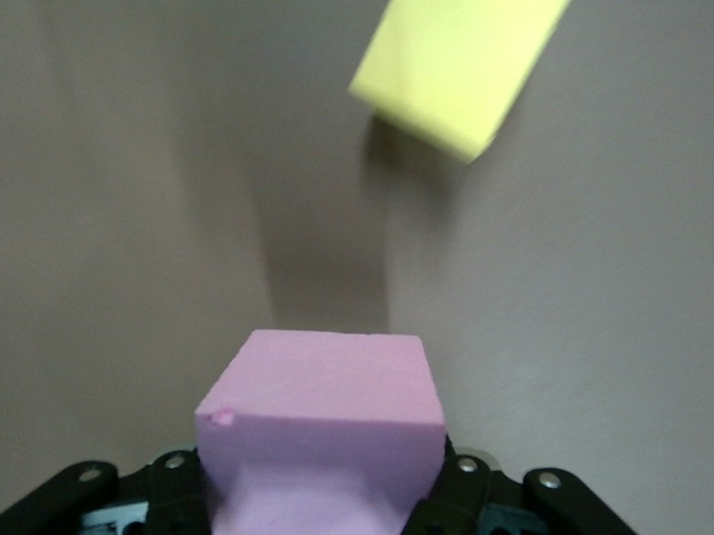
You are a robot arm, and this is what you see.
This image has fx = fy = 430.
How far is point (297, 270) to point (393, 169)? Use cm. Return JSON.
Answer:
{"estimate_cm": 7.8}
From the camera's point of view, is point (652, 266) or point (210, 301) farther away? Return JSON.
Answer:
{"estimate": "point (210, 301)"}
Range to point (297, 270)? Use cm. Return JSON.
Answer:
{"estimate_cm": 25.0}
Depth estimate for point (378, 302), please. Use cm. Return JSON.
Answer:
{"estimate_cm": 24.6}
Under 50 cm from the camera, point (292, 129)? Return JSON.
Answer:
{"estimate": true}
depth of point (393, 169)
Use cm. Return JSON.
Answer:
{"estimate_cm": 23.1}
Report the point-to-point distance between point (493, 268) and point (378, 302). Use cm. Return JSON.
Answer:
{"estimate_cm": 6.6}
